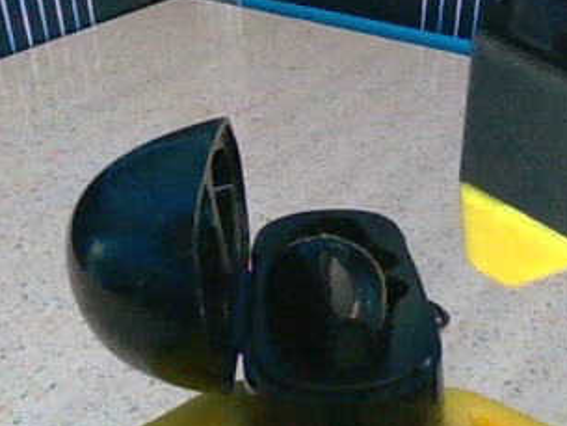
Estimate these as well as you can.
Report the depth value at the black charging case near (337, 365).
6.8 centimetres.

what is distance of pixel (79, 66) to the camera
62.8 centimetres.

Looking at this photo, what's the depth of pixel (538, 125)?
16.5 centimetres.

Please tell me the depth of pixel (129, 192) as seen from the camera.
7.8 centimetres.

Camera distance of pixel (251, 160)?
48.3 centimetres.

